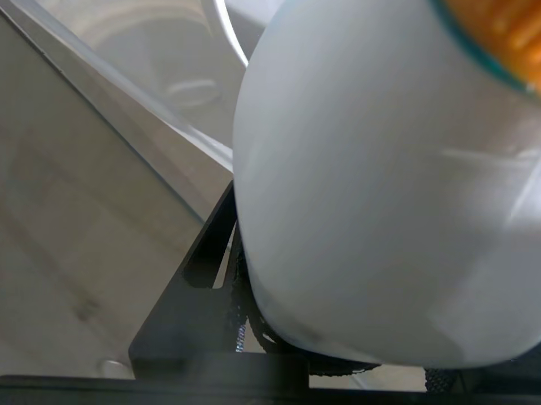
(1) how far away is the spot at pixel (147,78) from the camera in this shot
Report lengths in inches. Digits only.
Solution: 9.7
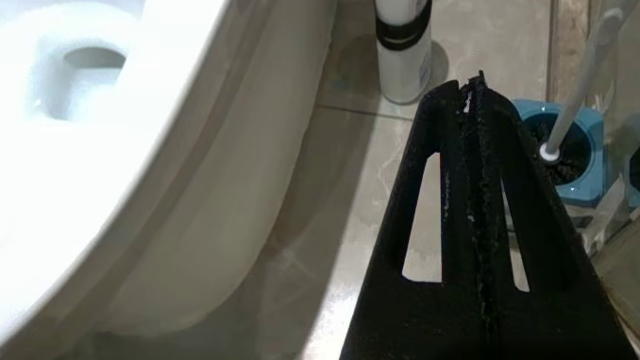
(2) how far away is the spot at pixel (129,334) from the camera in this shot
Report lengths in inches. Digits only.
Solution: 28.1
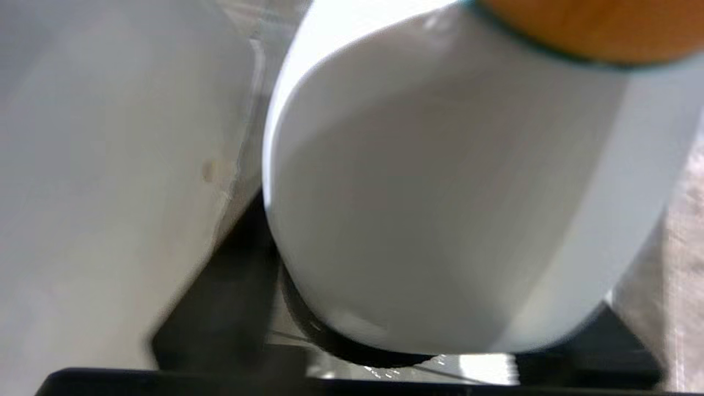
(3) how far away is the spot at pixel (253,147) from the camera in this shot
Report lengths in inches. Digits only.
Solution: 10.8
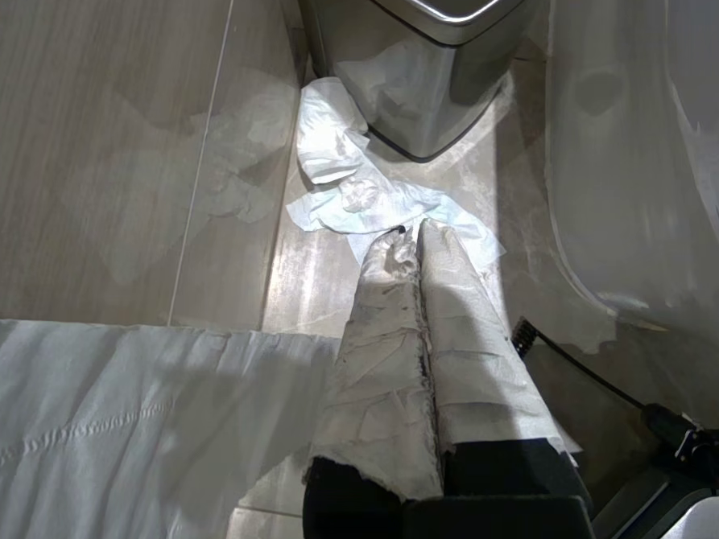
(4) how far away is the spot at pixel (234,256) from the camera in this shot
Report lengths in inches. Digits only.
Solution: 18.7
